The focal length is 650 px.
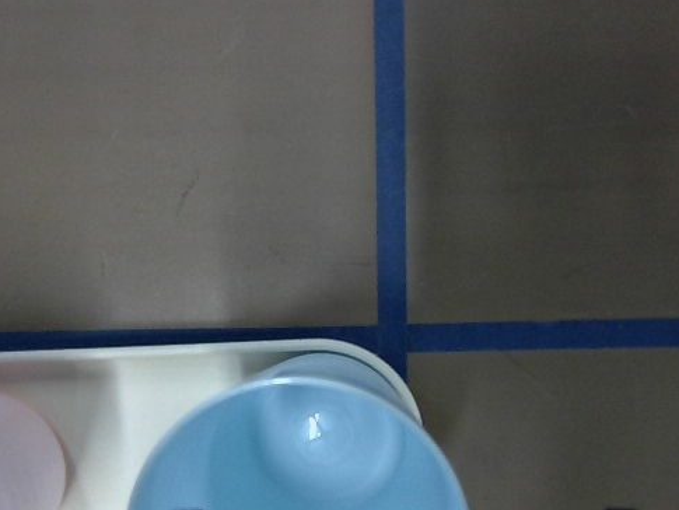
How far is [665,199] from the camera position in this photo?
211 mm

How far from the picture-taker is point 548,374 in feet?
0.709

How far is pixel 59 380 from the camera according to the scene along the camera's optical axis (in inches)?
8.76

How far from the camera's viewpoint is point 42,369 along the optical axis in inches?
8.74

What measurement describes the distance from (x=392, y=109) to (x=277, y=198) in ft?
0.156

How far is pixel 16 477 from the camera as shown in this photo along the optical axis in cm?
19.0

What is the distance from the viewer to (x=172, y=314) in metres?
0.221

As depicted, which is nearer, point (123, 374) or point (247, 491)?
point (247, 491)

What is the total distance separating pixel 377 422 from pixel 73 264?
116 mm

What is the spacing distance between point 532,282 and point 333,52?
100mm

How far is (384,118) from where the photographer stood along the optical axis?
21.4cm

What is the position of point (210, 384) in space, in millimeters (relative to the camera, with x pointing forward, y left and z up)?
(221, 44, -44)

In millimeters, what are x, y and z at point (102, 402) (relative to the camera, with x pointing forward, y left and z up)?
(223, 81, -51)

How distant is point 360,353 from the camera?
207 mm

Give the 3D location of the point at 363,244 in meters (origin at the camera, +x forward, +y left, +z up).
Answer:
(0.217, -0.008, 0.003)

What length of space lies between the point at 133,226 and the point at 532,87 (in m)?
0.140

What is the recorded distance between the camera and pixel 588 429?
216 millimetres

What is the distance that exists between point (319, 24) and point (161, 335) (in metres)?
0.116

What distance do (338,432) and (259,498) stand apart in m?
0.034

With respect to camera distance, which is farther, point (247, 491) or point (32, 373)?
point (32, 373)
